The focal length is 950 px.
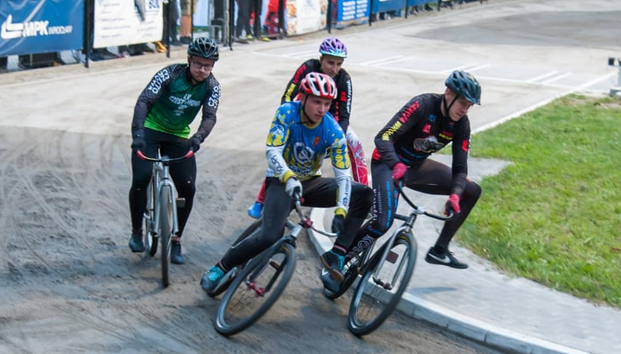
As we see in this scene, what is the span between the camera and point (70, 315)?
741 centimetres

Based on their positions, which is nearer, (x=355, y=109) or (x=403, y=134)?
(x=403, y=134)

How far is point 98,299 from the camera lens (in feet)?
25.6

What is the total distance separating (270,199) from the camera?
293 inches

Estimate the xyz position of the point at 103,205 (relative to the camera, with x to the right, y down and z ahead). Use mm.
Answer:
(-2275, 318, 10463)

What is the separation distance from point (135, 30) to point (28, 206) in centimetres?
1107

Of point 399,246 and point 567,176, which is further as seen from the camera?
point 567,176

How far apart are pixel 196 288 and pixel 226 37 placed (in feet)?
52.6

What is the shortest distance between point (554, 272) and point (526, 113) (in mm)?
8472

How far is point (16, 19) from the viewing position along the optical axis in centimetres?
1782

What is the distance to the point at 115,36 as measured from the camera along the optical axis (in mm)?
20315

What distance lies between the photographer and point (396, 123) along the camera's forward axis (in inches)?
316

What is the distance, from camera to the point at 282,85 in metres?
18.5

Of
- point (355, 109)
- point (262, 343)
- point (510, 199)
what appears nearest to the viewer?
point (262, 343)

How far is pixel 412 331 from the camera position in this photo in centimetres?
751

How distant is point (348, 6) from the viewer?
28.6 m

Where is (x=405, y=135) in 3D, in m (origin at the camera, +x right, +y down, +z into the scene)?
(0.82, -0.35, 8.23)

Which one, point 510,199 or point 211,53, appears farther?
point 510,199

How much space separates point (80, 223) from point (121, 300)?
88.9 inches

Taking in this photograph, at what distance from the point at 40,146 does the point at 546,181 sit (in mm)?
6693

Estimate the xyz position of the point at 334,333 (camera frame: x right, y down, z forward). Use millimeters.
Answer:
(184, 1213, 7374)

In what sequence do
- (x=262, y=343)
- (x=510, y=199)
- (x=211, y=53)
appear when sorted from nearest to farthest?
(x=262, y=343)
(x=211, y=53)
(x=510, y=199)

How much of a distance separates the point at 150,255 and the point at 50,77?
34.4 ft
